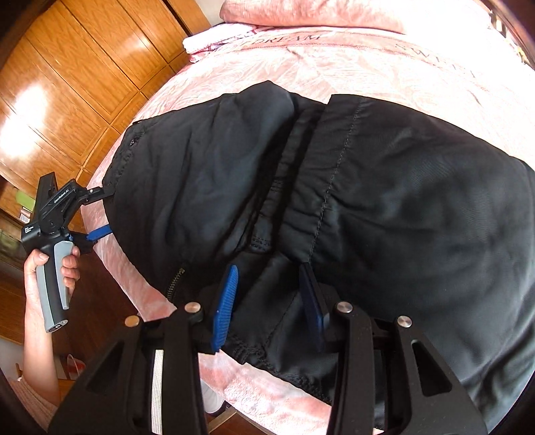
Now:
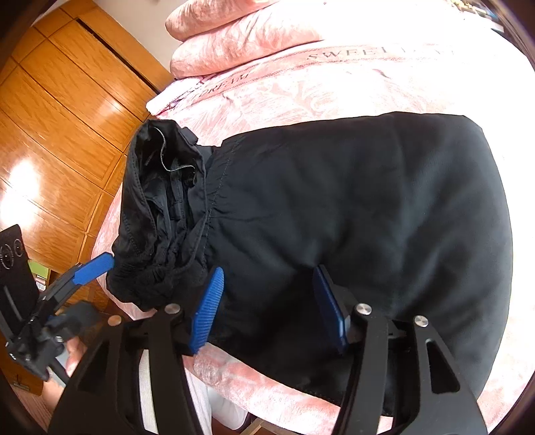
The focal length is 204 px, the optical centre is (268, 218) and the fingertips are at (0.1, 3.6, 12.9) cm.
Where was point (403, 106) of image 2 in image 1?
[497, 143]
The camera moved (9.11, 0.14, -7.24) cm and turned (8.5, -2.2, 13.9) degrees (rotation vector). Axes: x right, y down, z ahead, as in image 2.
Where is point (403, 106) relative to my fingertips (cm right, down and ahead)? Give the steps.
Same point in image 1: (497, 143)
Lens distortion: too large to triangulate
Estimated depth ≈ 19.3 cm
Right of the camera ≈ 17.6 cm
Down from the camera ≈ -14.6 cm
From the fingertips = (right, down, depth) - fingertips = (17.6, -14.6, 19.3) - (0.1, 3.6, 12.9) = (17.5, -18.2, 6.4) cm
Is that point where the fingertips would close? no
